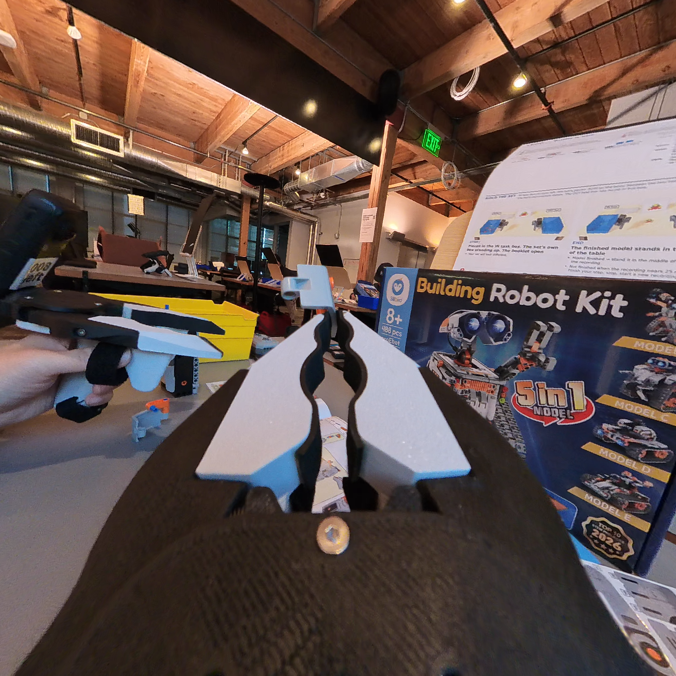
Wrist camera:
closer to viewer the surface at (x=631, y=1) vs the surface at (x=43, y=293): the surface at (x=43, y=293)
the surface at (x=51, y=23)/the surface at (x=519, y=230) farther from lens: the surface at (x=51, y=23)
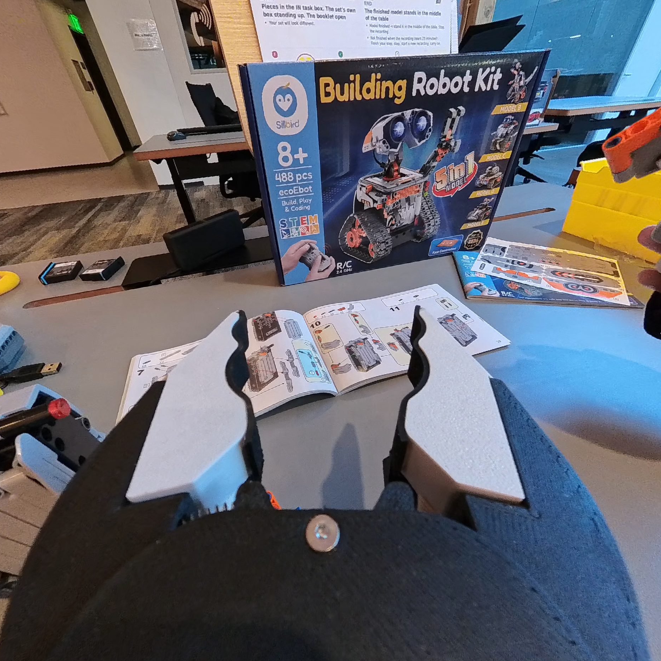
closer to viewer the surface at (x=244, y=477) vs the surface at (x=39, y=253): the surface at (x=244, y=477)
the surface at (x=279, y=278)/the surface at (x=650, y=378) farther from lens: the surface at (x=279, y=278)
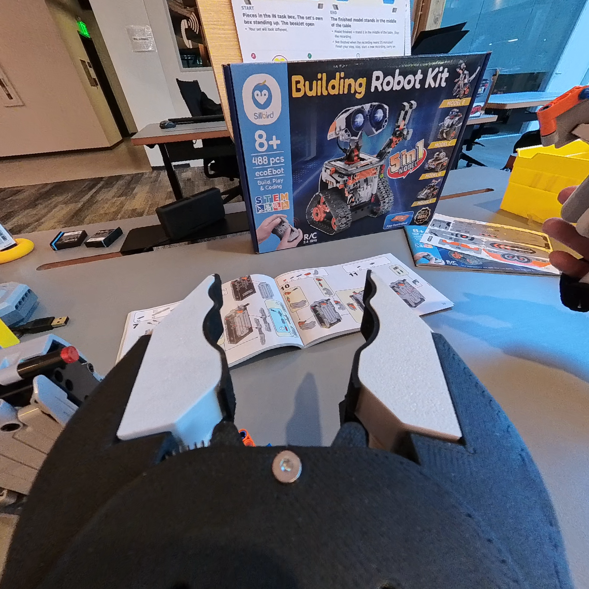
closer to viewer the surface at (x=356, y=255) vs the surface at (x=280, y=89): the surface at (x=280, y=89)
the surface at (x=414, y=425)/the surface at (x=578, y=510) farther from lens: the surface at (x=578, y=510)
